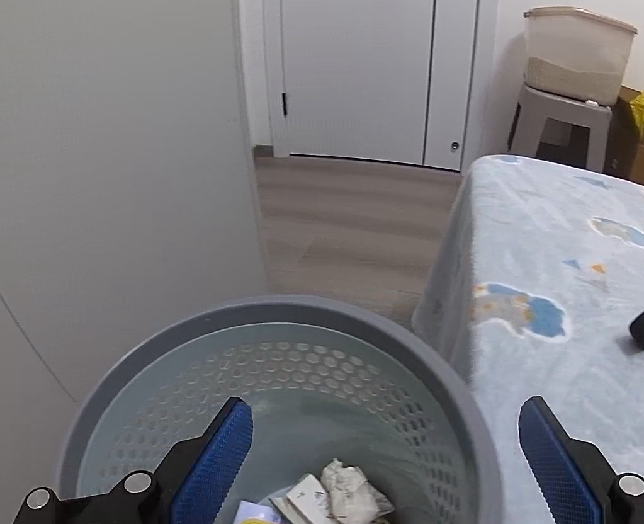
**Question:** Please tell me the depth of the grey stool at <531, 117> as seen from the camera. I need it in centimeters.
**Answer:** The grey stool at <531, 117> sits about 98.7 cm away.

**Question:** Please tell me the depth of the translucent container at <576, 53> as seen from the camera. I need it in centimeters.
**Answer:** The translucent container at <576, 53> sits about 85.9 cm away.

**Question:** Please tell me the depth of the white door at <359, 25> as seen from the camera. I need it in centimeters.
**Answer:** The white door at <359, 25> sits about 131.5 cm away.

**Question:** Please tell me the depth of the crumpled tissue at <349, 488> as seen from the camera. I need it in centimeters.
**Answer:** The crumpled tissue at <349, 488> sits about 30.6 cm away.

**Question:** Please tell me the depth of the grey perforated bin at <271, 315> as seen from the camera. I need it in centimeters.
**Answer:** The grey perforated bin at <271, 315> sits about 27.7 cm away.

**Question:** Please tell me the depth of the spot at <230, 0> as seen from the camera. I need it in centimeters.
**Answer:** The spot at <230, 0> sits about 53.2 cm away.

